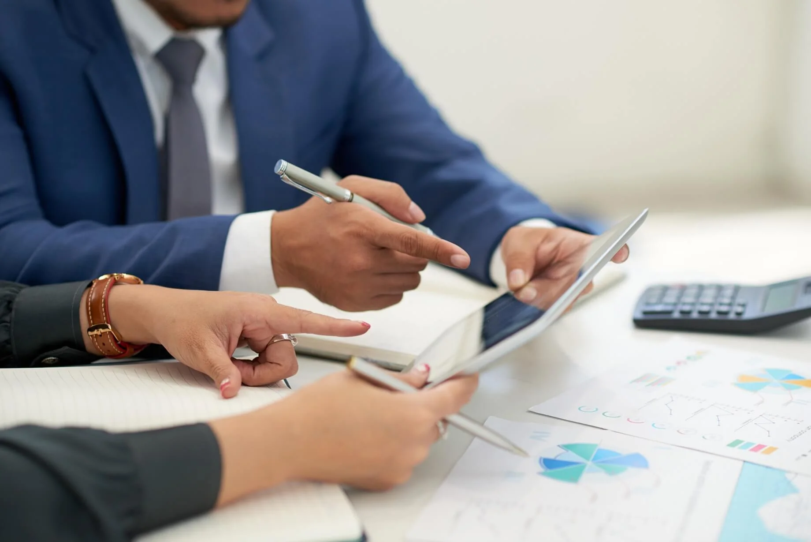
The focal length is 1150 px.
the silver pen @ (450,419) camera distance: 752 millimeters.
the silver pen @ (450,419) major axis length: 132 millimeters.
